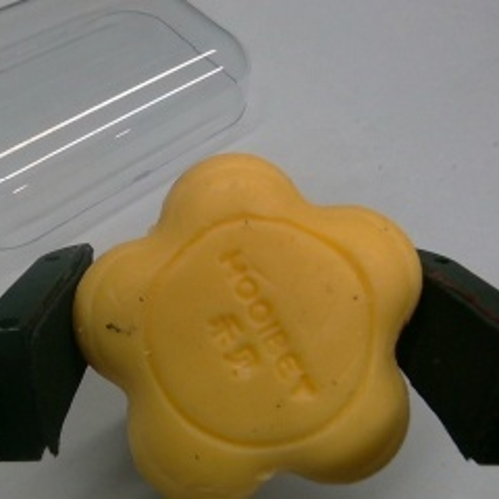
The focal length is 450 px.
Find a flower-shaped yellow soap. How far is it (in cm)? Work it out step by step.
Position in the image: (246, 308)
Endpoints: (77, 325), (402, 325)
Size in the image = 402 − 77 = 325 px
True size ≈ 5.8 cm
Distance = focal length × true size / size in the image = 450 × 5.8 / 325 = 8.0 cm
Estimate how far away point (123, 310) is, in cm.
7.9
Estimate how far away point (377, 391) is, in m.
0.076
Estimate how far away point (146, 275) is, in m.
0.079
